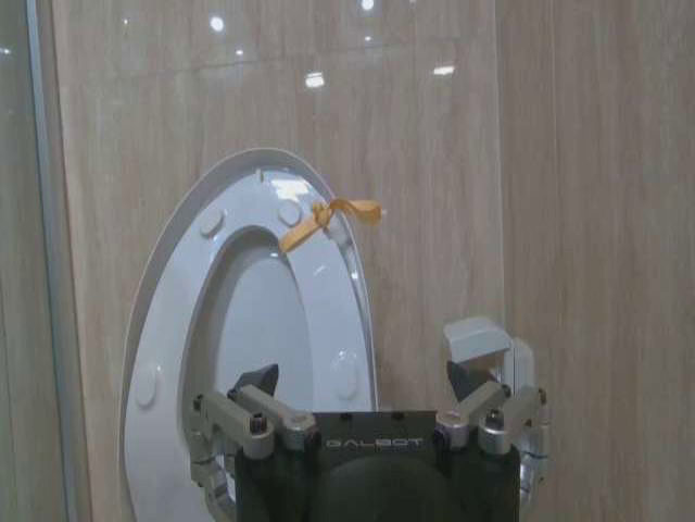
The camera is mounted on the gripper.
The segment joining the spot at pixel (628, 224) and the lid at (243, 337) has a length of 0.525 meters.
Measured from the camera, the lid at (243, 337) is 0.564 meters away.
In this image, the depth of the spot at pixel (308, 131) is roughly 0.813 meters.
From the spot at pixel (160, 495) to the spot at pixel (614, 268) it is 0.644 meters.
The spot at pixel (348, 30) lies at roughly 0.804 meters from the camera.
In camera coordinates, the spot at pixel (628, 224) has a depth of 0.393 meters.
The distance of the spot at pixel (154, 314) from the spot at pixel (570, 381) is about 0.623 meters.
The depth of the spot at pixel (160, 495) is 0.506 meters.
